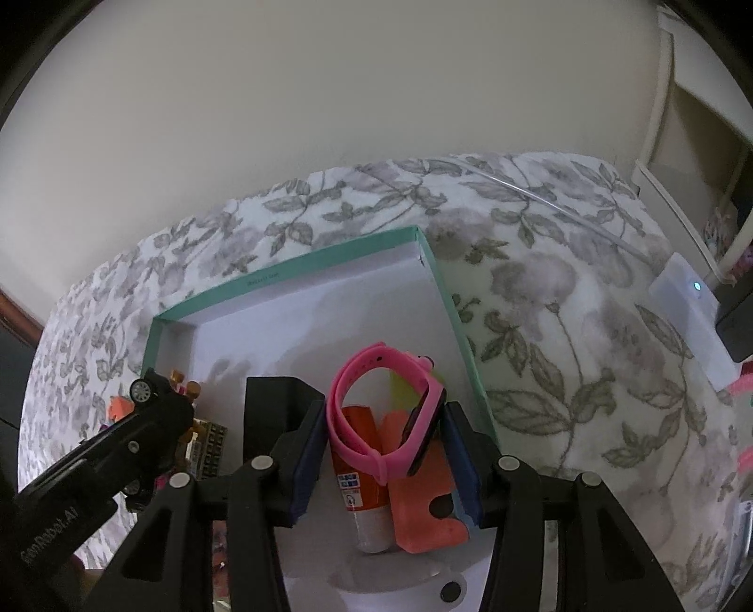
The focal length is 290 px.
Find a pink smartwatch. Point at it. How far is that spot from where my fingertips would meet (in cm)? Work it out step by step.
Where the fingertips would meet: at (384, 411), depth ≈ 12.9 cm
Pink smartwatch: at (404, 462), depth ≈ 9.7 cm
Ahead = object depth - fingertip depth = 9.7 - 12.9 = -3.2 cm
Right of the fingertips ≈ 0.7 cm
Down from the fingertips ≈ 1.0 cm
Total distance = √(ahead² + right² + down²) = √((-3.2)² + 0.7² + 1.0²) = 3.4 cm
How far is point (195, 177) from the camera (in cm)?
29.1
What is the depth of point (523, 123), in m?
0.239
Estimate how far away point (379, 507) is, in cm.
11.5
